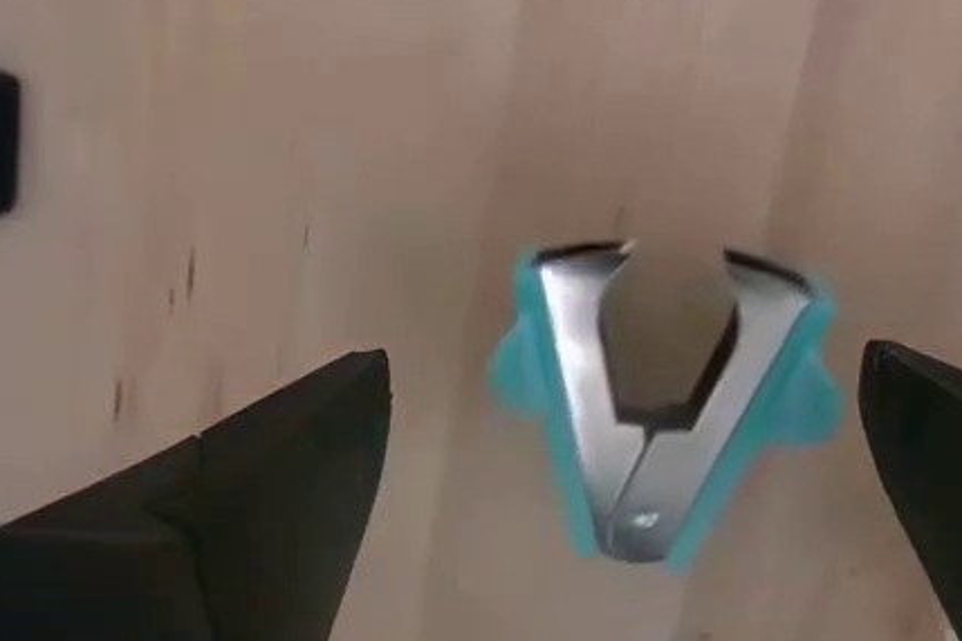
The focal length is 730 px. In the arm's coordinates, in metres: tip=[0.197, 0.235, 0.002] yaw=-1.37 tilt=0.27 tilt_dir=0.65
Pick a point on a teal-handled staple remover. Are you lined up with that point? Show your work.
Teal-handled staple remover: pixel (642, 505)
Going straight down, the gripper lands at: (635, 352)
Gap right in the picture: about 0.002 m
Gap up in the picture: about -0.022 m
Picture right, in the arm's axes = (cos(yaw), sin(yaw)) = (cos(-1.37), sin(-1.37)) = (0.199, -0.980)
Picture up, in the arm's axes = (-sin(yaw), cos(yaw)) = (0.980, 0.199)
Move = gap right * picture right + gap up * picture up = 0.002 * (0.199, -0.980) + (-0.022) * (0.980, 0.199) = (-0.021, -0.006) m
Target = tip + move = (0.197, 0.235) + (-0.021, -0.006) = (0.176, 0.229) m
Distance to move = sqrt((-0.021)^2 + (-0.006)^2) = 0.022 m
Lined up (within 0.02 m)? 0.022 >= 0.02, so no
